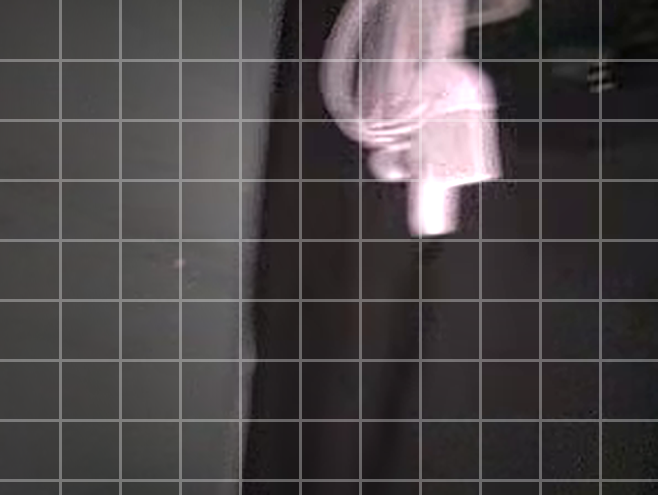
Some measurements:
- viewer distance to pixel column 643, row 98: 85.7 cm
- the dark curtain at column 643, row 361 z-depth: 87.7 cm
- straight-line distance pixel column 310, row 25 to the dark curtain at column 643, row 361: 57.6 cm
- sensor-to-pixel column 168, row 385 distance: 96.3 cm
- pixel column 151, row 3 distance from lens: 98.1 cm
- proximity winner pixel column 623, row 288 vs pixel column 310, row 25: Pixel column 623, row 288
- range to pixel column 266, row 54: 112.7 cm
